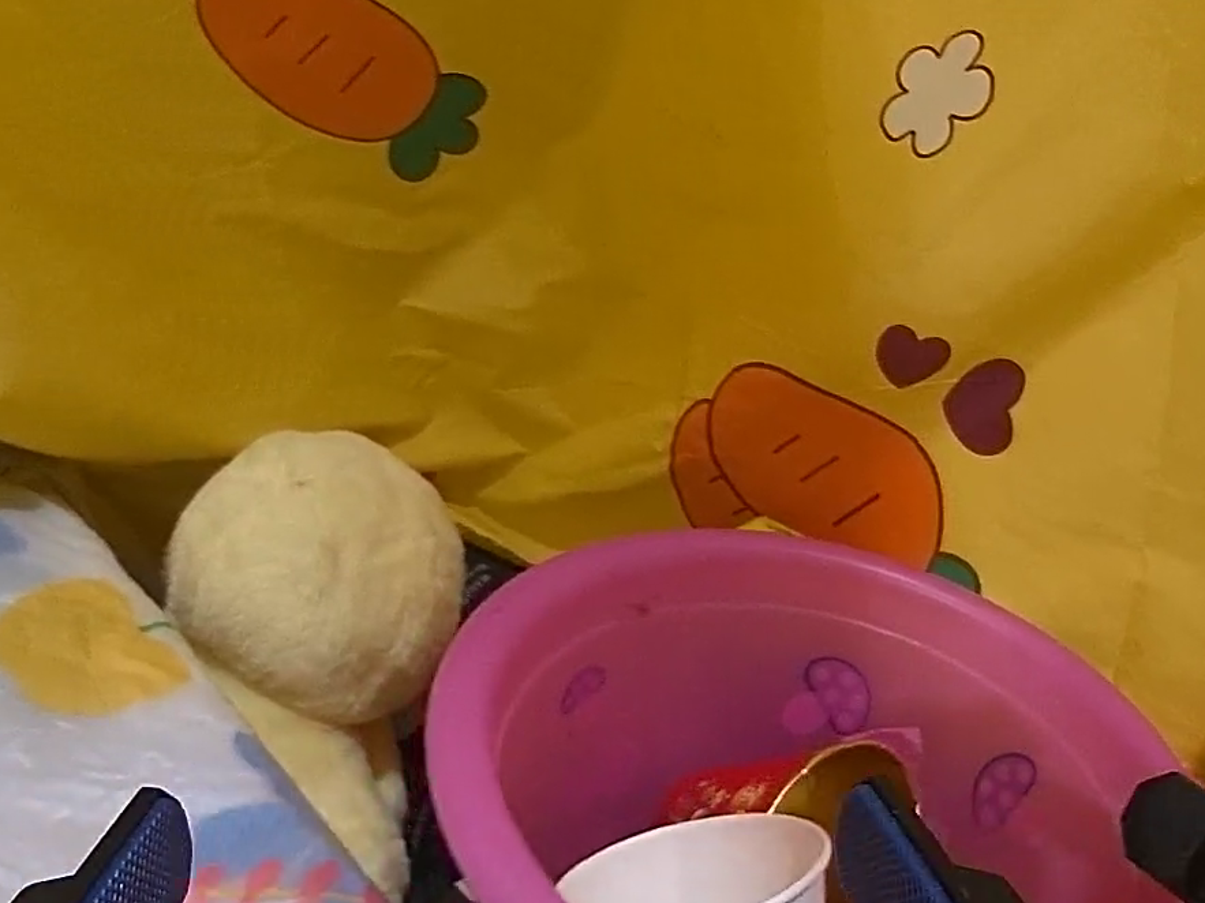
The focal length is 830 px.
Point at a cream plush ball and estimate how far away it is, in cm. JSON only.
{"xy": [315, 565], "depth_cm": 33.8}
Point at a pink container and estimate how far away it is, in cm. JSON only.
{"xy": [633, 663], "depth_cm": 30.4}
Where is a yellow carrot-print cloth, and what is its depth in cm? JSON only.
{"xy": [1043, 152], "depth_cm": 27.6}
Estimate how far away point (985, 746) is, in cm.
28.3
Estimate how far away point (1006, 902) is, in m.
0.078
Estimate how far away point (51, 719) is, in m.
0.246
